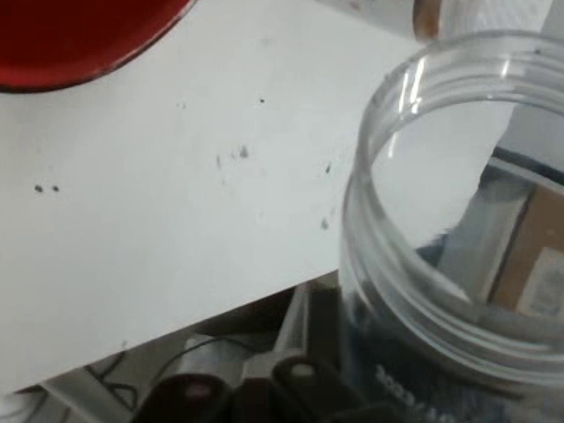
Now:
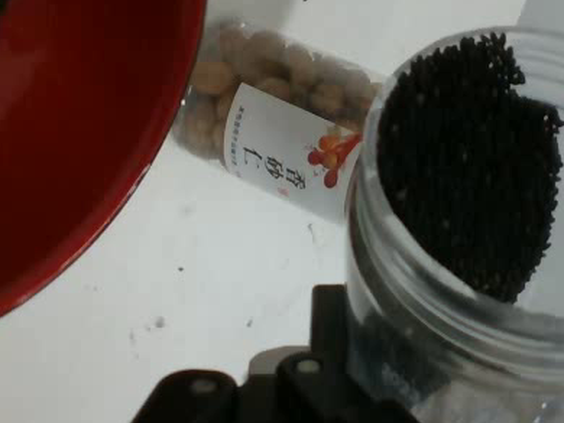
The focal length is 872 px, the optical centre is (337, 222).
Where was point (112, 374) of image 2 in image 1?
[200, 196]
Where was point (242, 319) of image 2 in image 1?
[320, 164]
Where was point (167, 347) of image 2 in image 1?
[251, 179]
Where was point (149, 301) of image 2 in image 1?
[233, 128]
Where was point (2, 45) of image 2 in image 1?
out of view
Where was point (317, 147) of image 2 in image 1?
out of view
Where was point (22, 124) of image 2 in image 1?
out of view
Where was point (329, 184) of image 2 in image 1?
out of view
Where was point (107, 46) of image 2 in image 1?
out of view
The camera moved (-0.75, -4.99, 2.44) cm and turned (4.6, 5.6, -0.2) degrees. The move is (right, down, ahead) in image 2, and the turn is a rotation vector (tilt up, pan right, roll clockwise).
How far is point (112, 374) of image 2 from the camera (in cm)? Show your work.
Match in image 1: (200, 196)
Lens distortion: small
Corrected for the turn = (200, 196) rotated by (-4.6, -5.6, 0.2) degrees = (111, 266)
Shift in y = 266 − 374 = -108 px
Pixels from centre = 266 − 222 = 44 px
Depth = (focal length × move down − pixels from centre × move ahead) ÷ shift = (872 × (-4.99) − 44 × 2.44) ÷ (-108) = (-4351.28 − 107.36) ÷ (-108) = -4458.64 ÷ (-108) = 41.3 cm
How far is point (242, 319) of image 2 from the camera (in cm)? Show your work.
Match in image 1: (320, 164)
Lens distortion: small
Corrected for the turn = (320, 164) rotated by (-4.6, -5.6, 0.2) degrees = (234, 234)
Shift in y = 234 − 319 = -85 px
Pixels from centre = 234 − 222 = 12 px
Depth = (focal length × move down − pixels from centre × move ahead) ÷ shift = (872 × (-4.99) − 12 × 2.44) ÷ (-85) = (-4351.28 − 29.28) ÷ (-85) = -4380.56 ÷ (-85) = 51.5 cm
